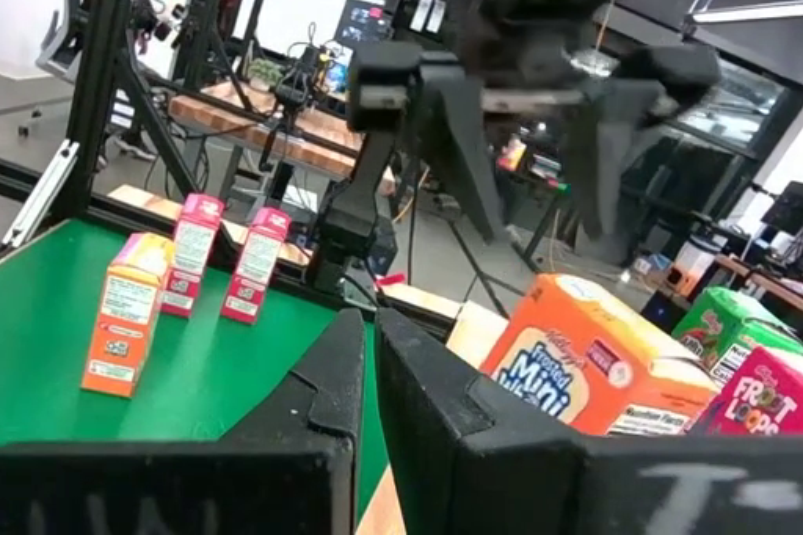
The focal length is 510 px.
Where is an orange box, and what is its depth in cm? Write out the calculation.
Location: (138, 270)
Edges: (108, 392), (147, 234)
Size in pixels = √((147 - 108)² + (392 - 234)²) = 163 px
Real size ≈ 13.8 cm
Depth = focal length × real size / size in pixels = 510 × 13.8 / 163 = 43.2 cm
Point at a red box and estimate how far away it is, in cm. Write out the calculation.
Location: (272, 223)
Edges: (237, 320), (275, 209)
Size in pixels = √((275 - 237)² + (320 - 209)²) = 117 px
Real size ≈ 13.9 cm
Depth = focal length × real size / size in pixels = 510 × 13.9 / 117 = 60.6 cm
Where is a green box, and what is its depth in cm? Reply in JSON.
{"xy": [728, 325], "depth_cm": 32.4}
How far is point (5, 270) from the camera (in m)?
0.538
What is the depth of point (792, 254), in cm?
316.2
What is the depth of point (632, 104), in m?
0.243
